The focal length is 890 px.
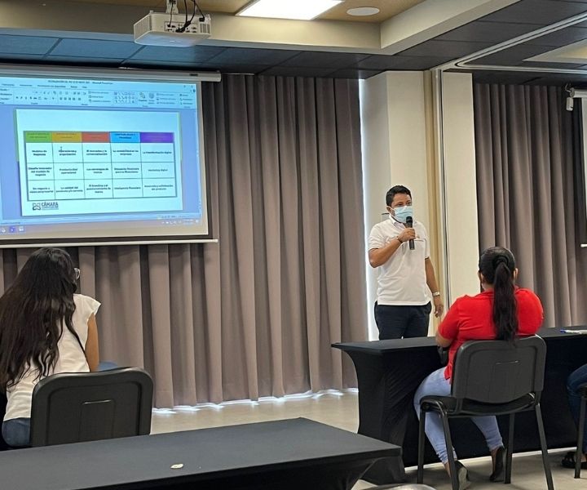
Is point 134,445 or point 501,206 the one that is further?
point 501,206

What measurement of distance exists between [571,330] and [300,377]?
2702 millimetres

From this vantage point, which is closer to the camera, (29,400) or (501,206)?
(29,400)

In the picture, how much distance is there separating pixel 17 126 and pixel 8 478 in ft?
14.6

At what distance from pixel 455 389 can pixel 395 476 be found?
0.65 meters

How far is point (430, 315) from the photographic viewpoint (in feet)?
22.1

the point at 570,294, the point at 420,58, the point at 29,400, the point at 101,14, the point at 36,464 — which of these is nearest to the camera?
the point at 36,464

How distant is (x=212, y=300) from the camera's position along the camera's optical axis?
254 inches

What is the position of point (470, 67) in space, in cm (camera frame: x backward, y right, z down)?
(-666, 133, -133)

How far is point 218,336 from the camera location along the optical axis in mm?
6457

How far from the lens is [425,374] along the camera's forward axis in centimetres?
421

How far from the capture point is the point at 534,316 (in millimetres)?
3885

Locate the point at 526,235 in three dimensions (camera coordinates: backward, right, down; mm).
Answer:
(-7371, 1926, -78)

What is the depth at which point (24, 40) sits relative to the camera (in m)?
5.37

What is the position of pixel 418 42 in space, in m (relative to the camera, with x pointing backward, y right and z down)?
(-5.85, 0.82, -1.33)

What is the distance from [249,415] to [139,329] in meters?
0.99

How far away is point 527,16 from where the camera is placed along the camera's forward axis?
535 centimetres

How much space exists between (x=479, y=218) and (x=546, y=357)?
9.12 ft

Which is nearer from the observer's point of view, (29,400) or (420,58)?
(29,400)

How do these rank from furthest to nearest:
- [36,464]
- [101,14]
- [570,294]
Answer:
[570,294], [101,14], [36,464]

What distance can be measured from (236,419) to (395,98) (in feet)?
8.58

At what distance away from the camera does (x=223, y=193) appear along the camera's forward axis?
6.58 metres

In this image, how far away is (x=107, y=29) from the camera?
17.3ft
